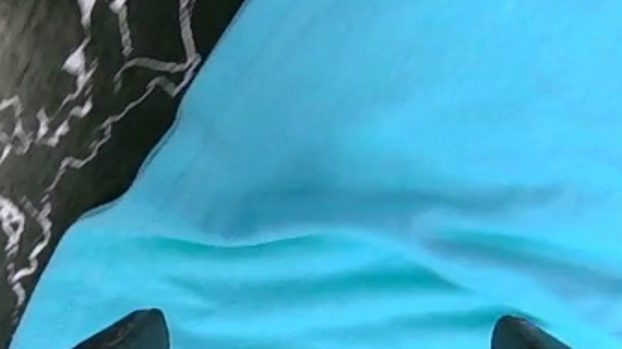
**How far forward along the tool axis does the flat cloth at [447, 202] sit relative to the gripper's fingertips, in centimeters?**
Approx. 9.5 centimeters.

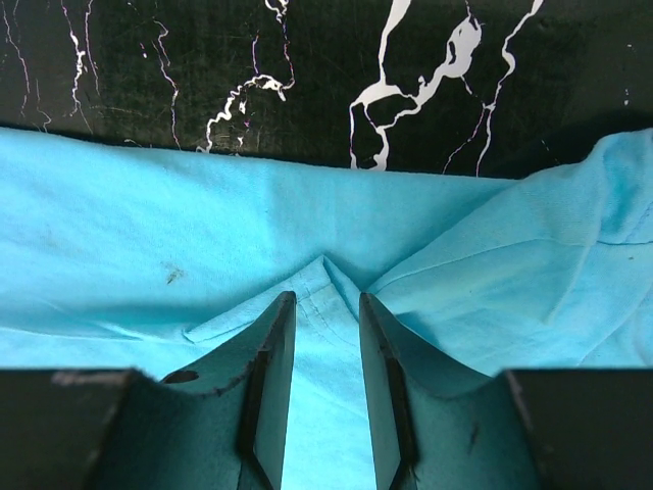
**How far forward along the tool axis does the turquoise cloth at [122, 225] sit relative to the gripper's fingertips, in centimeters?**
Approx. 5.0 centimeters.

